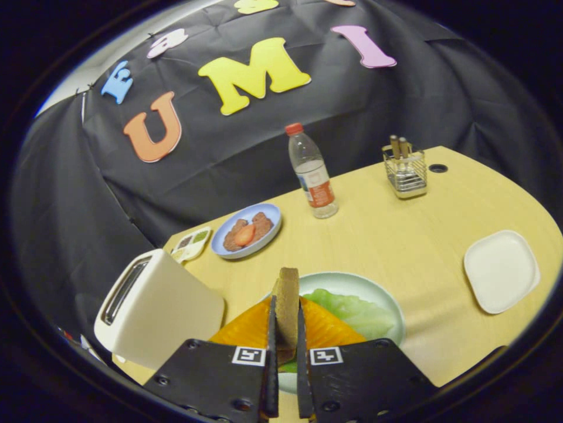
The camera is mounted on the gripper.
Q: How much further away from here is point column 141, row 264 than point column 144, row 289, in m? Answer in a sentence.
A: With point column 144, row 289 set to zero depth, point column 141, row 264 sits at 0.074 m.
Q: How much further away from here is point column 380, row 112 than point column 360, row 340, in m? Answer in a sentence.
A: With point column 360, row 340 set to zero depth, point column 380, row 112 sits at 0.470 m.
Q: How much further away from here is point column 390, row 127 than point column 369, row 248, in m? Answer in a sentence.
A: With point column 369, row 248 set to zero depth, point column 390, row 127 sits at 0.278 m.
Q: So how far away from us is point column 235, row 335 in this picture, in m? Answer in a sentence.
A: Seen from the camera, point column 235, row 335 lies at a depth of 0.080 m.
Q: What is the distance between point column 144, row 289 and point column 360, row 340, measured point to point, in m? Answer in a sentence.
A: The distance from point column 144, row 289 to point column 360, row 340 is 0.224 m.
